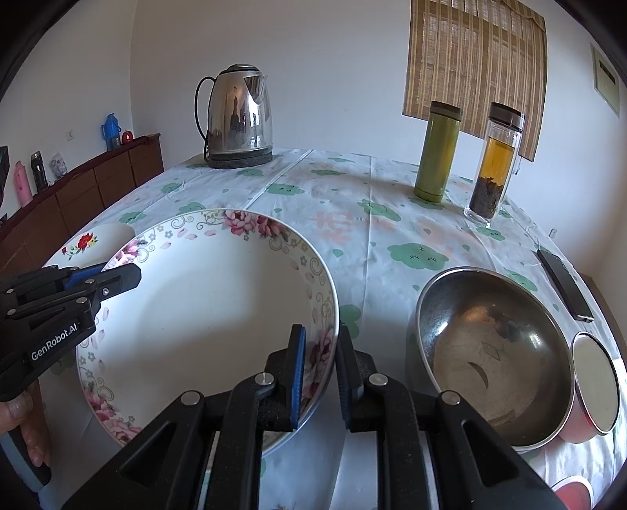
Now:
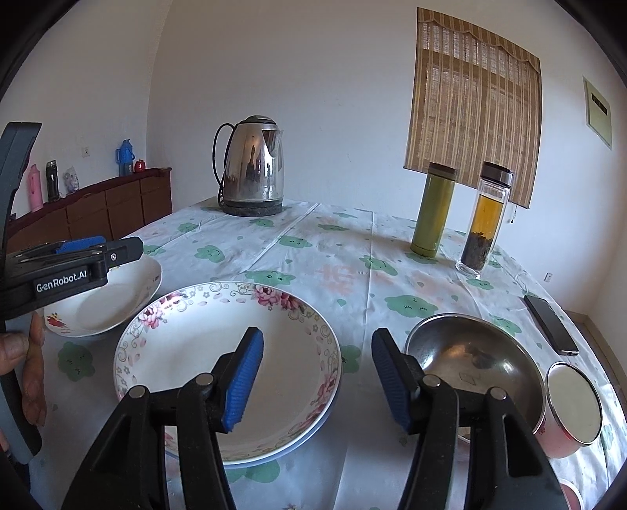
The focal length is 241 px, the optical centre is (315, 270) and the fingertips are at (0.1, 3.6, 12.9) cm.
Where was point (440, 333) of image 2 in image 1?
[456, 291]
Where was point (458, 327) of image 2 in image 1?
[478, 284]
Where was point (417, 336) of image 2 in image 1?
[430, 294]
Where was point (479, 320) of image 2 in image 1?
[501, 276]
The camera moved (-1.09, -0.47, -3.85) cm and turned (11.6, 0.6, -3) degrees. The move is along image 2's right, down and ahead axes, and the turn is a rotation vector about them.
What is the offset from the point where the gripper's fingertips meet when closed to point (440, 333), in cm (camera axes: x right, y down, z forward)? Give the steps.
In image 1: (456, 291)
Lens distortion: large, but it mostly cancels out here
Without the rotation = (456, 291) rotated by (-11.6, -0.6, 3) degrees = (456, 349)
Parallax in x = 456 - 440 = 16 px
Pixels from centre = 456 - 315 = 141 px
Depth = (focal length · move right - pixels from centre · move ahead) / parallax = (241 · (-1.09) - 141 · (-3.85)) / 16 = (-262.69 - (-542.85)) / 16 = 280.16 / 16 = 17.5 cm
Right of the camera ≈ 10.3 cm
Down from the camera ≈ 5.2 cm
From the fingertips = (right, down, depth) - fingertips = (10.3, 5.2, 17.5) - (0.1, 3.6, 12.9) = (10.2, 1.6, 4.6) cm
If I closed now, would that point be between the fingertips? no
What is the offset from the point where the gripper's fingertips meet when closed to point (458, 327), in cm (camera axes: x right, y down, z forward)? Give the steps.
In image 1: (478, 284)
Lens distortion: large, but it mostly cancels out here
Without the rotation = (478, 284) rotated by (-11.6, -0.6, 3) degrees = (478, 343)
Parallax in x = 478 - 458 = 20 px
Pixels from centre = 478 - 315 = 163 px
Depth = (focal length · move right - pixels from centre · move ahead) / parallax = (241 · (-1.09) - 163 · (-3.85)) / 20 = (-262.69 - (-627.55)) / 20 = 364.86 / 20 = 18.2 cm
Right of the camera ≈ 12.6 cm
Down from the camera ≈ 5.1 cm
From the fingertips = (right, down, depth) - fingertips = (12.6, 5.1, 18.2) - (0.1, 3.6, 12.9) = (12.5, 1.5, 5.3) cm
If I closed now, would that point be between the fingertips? no
